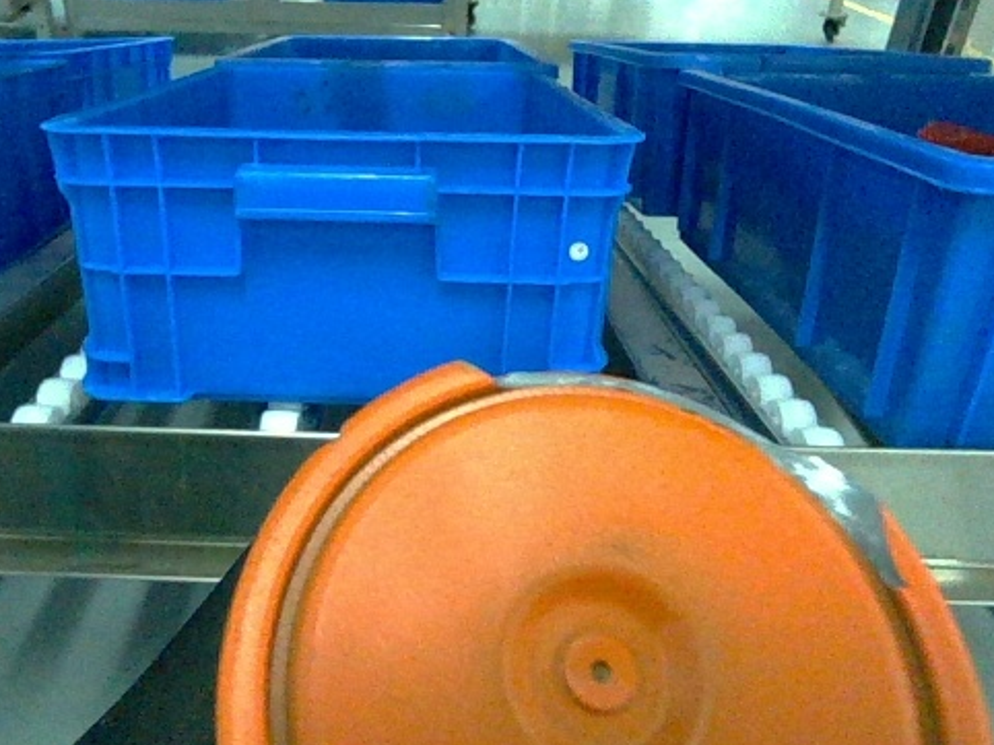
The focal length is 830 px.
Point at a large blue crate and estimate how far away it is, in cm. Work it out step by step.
Position in the image: (306, 230)
Edges: (74, 228), (612, 234)
Span in pixels = √((612 - 74)² + (234 - 228)²) = 538 px
Actual span ≈ 29.5 cm
Distance = focal length × actual span / span in pixels = 830 × 29.5 / 538 = 45.5 cm
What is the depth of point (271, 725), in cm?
6.7
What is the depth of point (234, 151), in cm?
42.8
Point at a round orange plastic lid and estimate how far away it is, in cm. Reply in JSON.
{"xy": [572, 595], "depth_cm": 7.1}
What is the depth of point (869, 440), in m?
0.488
